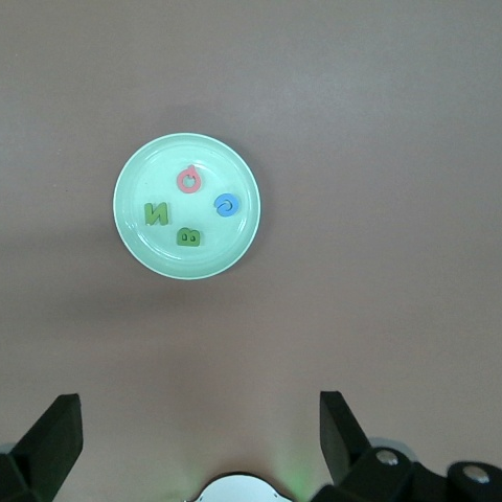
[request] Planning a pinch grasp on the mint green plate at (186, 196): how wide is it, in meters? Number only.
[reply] 0.197
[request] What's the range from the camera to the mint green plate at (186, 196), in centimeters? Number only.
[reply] 56.1
